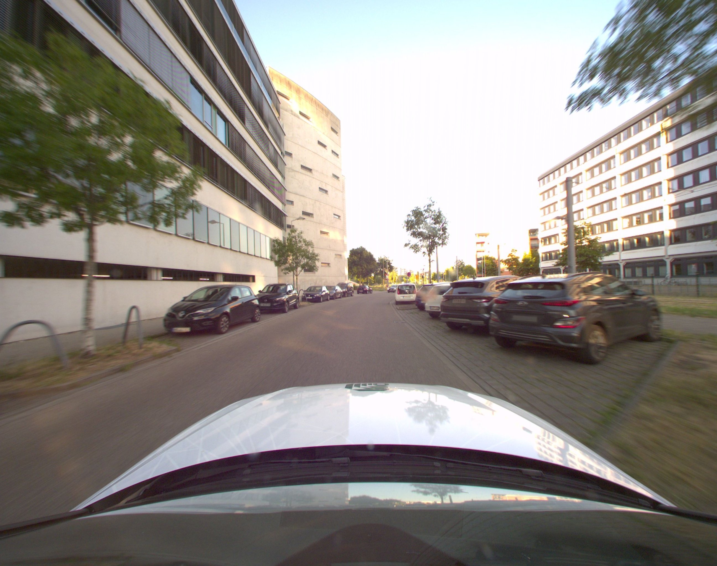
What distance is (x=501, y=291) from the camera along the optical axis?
19.0 feet

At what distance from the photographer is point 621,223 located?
39.9 meters

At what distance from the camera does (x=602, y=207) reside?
43.2m

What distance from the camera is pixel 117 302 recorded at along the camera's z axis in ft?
33.7

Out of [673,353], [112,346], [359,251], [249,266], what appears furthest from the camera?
[359,251]

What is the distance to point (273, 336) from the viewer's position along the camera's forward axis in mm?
8092

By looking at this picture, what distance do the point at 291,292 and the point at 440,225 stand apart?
10.0 meters

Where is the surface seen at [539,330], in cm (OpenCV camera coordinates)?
(317, 87, 483)

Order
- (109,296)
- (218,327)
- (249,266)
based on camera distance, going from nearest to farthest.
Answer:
(218,327) < (109,296) < (249,266)

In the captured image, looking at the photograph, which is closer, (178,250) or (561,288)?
(561,288)

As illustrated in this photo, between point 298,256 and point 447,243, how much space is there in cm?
1029

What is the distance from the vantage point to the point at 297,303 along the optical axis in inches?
672

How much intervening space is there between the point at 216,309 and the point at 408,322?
274 inches

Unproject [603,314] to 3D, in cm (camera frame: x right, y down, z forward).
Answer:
(432, 58, 483)

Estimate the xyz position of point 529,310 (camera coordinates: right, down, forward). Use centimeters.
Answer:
(308, 54, 497)

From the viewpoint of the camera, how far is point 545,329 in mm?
4733

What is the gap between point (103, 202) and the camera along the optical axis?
5.38 metres

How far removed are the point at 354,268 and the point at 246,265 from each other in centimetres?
4387

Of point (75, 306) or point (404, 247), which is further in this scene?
point (404, 247)

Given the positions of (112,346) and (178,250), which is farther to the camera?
(178,250)

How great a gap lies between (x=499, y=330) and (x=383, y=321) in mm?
6342

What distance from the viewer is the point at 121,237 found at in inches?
414

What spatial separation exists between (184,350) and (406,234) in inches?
571
